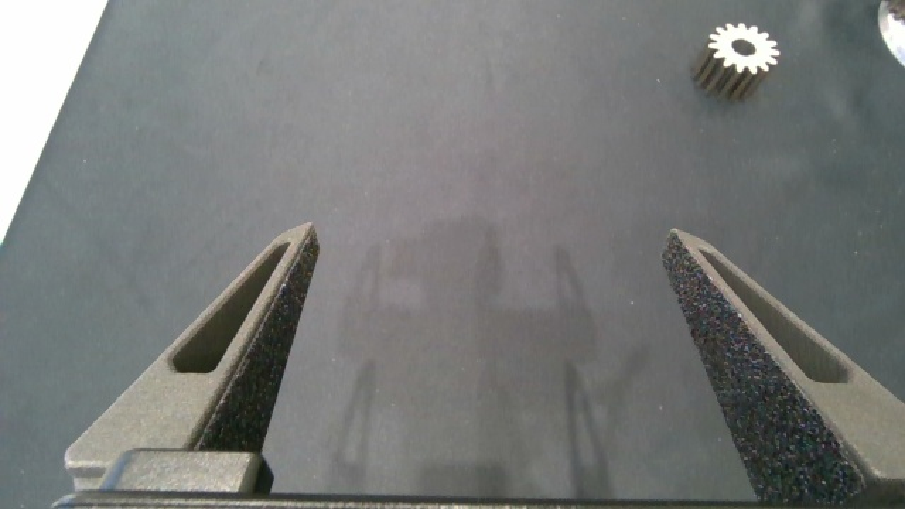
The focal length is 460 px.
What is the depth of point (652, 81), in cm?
31.0
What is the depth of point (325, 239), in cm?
26.1
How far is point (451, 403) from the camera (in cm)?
22.5
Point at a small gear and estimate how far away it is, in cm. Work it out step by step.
Position in the image: (737, 61)
Endpoints: (712, 42), (760, 81)
Size in the image = √((760 − 712)² + (81 − 42)²) = 62 px
Actual size ≈ 3.9 cm
Depth = focal length × actual size / size in the image = 460 × 3.9 / 62 = 28.9 cm
